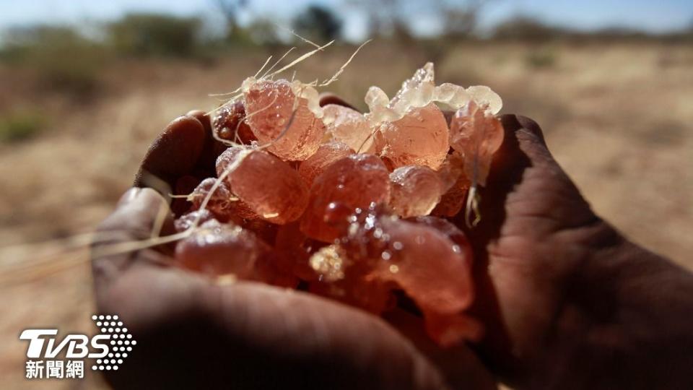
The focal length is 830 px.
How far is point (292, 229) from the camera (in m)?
0.244
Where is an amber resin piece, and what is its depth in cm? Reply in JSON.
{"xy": [419, 269], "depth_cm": 21.3}
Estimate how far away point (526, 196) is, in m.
0.249
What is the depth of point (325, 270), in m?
0.221
